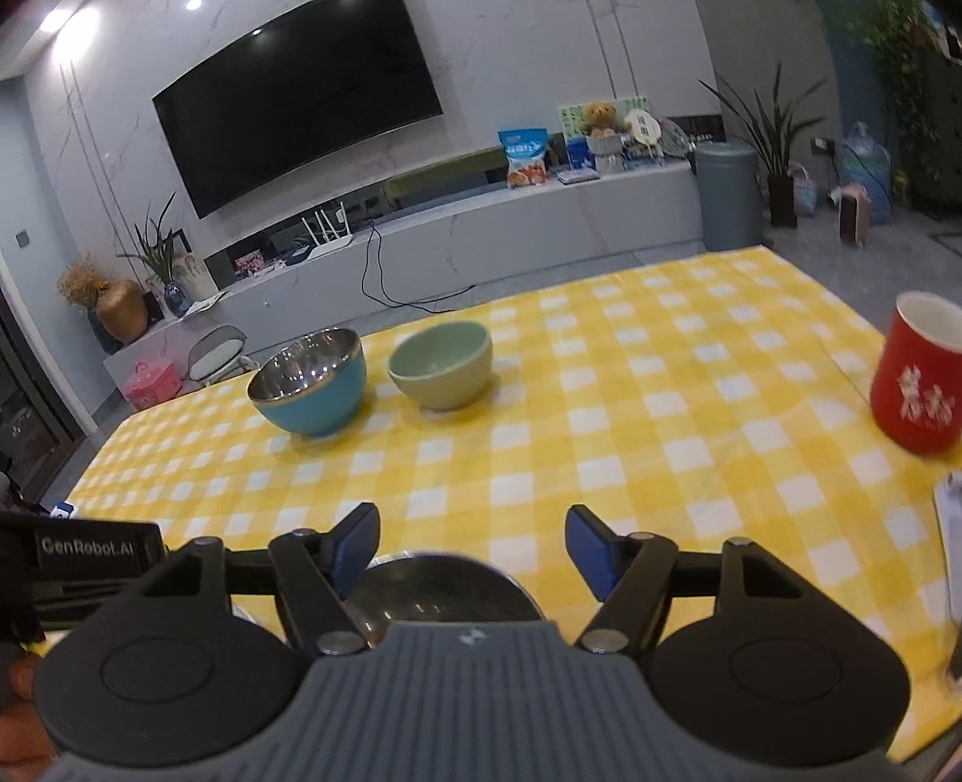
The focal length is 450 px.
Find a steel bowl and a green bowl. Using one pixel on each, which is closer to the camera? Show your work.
Steel bowl: pixel (312, 365), depth ≈ 45.7 cm
Green bowl: pixel (449, 381), depth ≈ 36.2 cm
Depths: 36.2 < 45.7
Closer: green bowl
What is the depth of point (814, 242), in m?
1.26
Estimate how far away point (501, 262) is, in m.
1.63
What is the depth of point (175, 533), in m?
0.37
